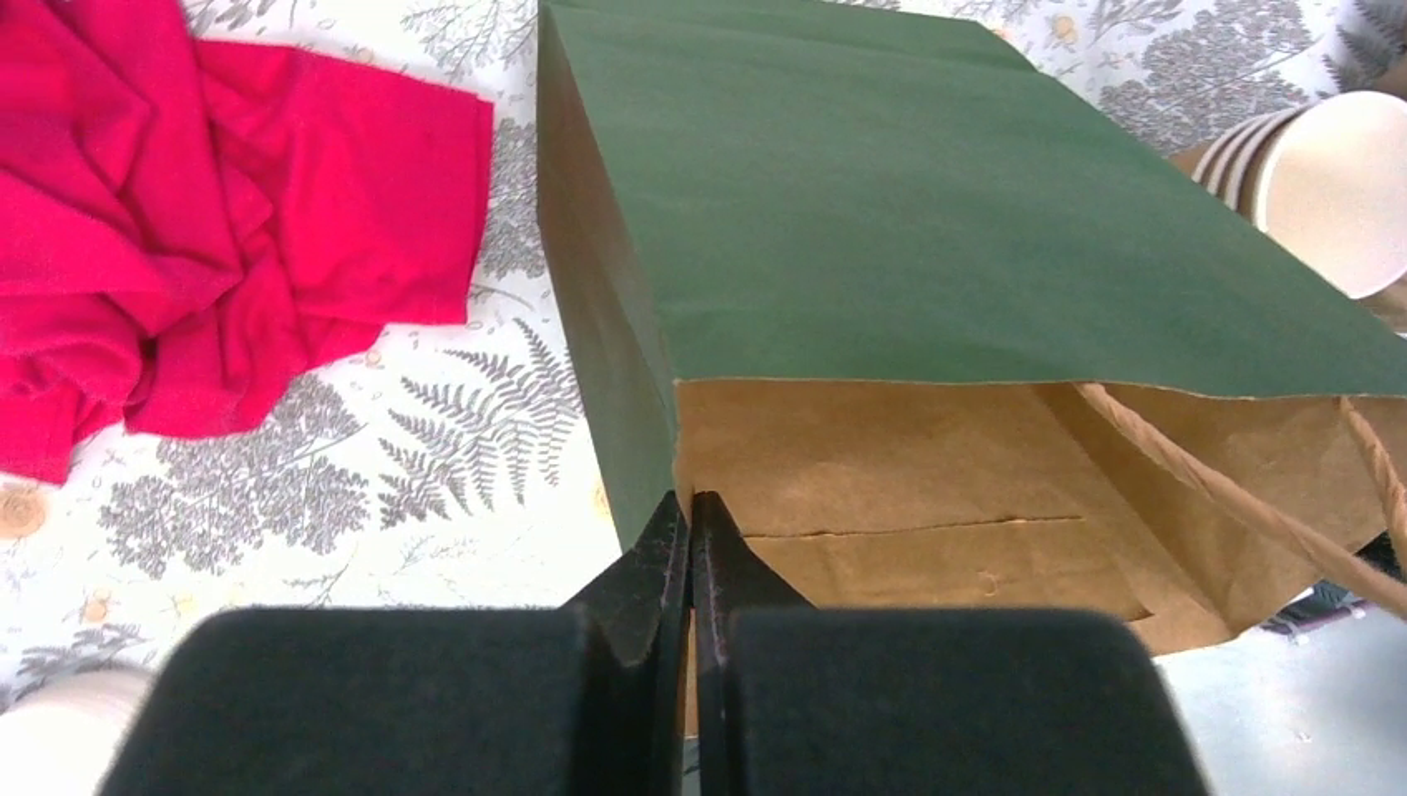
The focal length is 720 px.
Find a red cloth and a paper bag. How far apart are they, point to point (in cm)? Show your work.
Red cloth: at (246, 181), depth ≈ 35.7 cm
Paper bag: at (876, 249), depth ≈ 15.2 cm
Difference across the image ≈ 28.1 cm
Depth difference = 35.7 - 15.2 = 20.5 cm
Straight-line distance = sqrt(difference across the image^2 + depth difference^2) = sqrt(28.1^2 + 20.5^2) = 34.8 cm
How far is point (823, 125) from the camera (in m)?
0.200
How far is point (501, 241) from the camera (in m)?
0.396
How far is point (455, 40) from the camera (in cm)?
37.7
